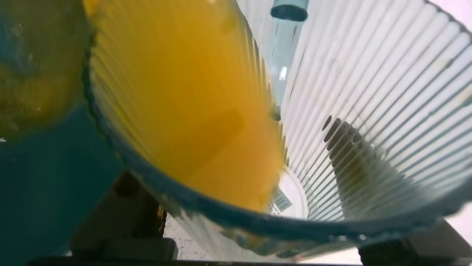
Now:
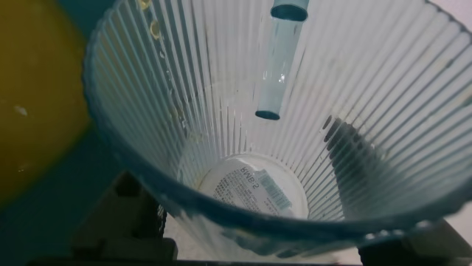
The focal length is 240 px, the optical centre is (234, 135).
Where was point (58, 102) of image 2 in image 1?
[60, 69]
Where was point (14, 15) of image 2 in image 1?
out of view
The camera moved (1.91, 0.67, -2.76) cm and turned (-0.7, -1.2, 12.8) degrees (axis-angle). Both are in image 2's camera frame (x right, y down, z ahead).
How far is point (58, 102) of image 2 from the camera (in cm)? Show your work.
Match in image 1: (60, 69)
Lens distortion: small
Without the rotation = (60, 69) rotated by (0.7, 1.2, -12.8) degrees = (57, 106)
Disparity in y = 106 - 102 = 4 px, too small to triangulate
Estimated depth: about 18.6 cm
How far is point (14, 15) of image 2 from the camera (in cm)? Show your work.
Match in image 1: out of view, so can't triangulate
Estimated depth: about 17.0 cm
